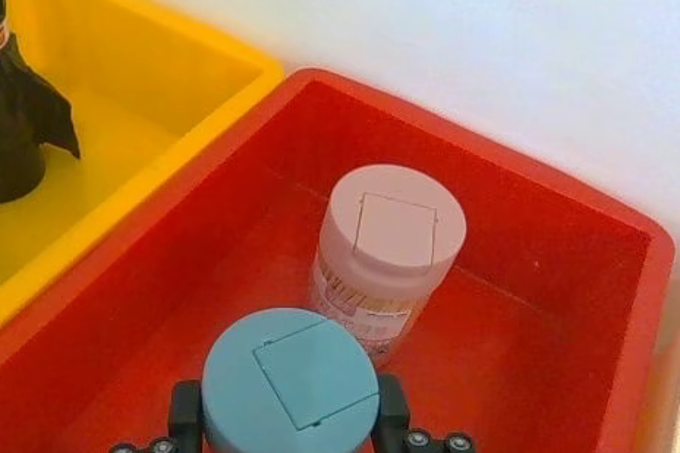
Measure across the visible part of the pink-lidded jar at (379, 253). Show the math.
True span ≈ 4.8 cm
Endpoints: (324, 216), (434, 291)
Span in the image = √((434 - 324)² + (291 - 216)²) = 133 px
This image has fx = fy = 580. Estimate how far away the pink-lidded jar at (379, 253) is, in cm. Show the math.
Depth = focal length · true span / span in the image = 580 · 4.8 / 133 = 20.9 cm
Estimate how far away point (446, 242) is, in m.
0.198
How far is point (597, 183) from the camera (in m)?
0.249
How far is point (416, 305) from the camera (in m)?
0.214
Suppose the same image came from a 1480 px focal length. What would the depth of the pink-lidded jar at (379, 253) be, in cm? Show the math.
Depth = focal length · true span / span in the image = 1480 · 4.8 / 133 = 53.4 cm
